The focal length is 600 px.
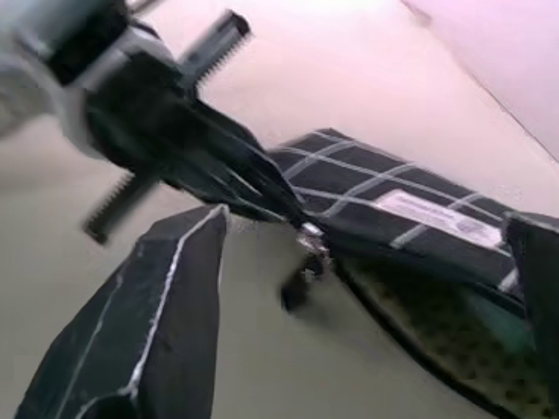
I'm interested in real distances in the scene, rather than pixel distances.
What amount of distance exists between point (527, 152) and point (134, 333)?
0.309m

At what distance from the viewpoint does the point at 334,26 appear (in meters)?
0.436

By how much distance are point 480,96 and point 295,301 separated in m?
0.184

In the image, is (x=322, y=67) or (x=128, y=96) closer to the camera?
(x=128, y=96)

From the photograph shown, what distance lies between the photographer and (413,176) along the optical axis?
289mm

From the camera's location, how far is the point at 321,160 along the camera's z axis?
303 millimetres

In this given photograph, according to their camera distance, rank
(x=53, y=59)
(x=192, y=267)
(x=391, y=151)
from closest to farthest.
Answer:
(x=192, y=267), (x=53, y=59), (x=391, y=151)

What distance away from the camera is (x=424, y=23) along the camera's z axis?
424mm

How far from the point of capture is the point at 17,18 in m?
0.236

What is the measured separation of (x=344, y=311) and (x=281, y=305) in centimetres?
2.9

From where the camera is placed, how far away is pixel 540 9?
416 mm

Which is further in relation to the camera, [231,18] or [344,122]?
[344,122]

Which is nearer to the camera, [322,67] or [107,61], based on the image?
[107,61]

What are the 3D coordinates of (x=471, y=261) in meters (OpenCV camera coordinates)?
(0.073, 0.020, 0.225)

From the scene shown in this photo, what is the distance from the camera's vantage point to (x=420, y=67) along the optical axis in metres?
0.391

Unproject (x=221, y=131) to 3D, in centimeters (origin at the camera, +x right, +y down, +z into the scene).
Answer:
(-2.4, -3.3, 25.4)

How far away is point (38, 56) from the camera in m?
0.240

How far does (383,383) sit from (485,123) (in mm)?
176

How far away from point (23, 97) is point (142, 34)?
0.289ft

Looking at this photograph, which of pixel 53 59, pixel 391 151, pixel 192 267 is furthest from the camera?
pixel 391 151

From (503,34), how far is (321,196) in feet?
0.742

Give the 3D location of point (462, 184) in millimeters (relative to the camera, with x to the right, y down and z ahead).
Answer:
(99, -14, 317)

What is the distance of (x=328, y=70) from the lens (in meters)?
0.401
